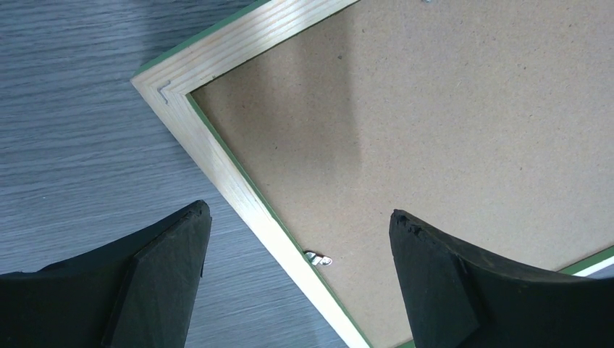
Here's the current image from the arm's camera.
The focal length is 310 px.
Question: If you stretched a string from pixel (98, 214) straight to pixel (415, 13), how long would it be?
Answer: 0.194 m

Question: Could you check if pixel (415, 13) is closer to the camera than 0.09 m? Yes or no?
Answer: no

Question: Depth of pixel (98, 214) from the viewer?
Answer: 0.172 m

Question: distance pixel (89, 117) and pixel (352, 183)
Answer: 0.140 m

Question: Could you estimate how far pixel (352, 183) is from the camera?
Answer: 0.188 m

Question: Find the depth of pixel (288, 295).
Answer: 0.249 m

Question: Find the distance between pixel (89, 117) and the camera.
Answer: 0.144 m

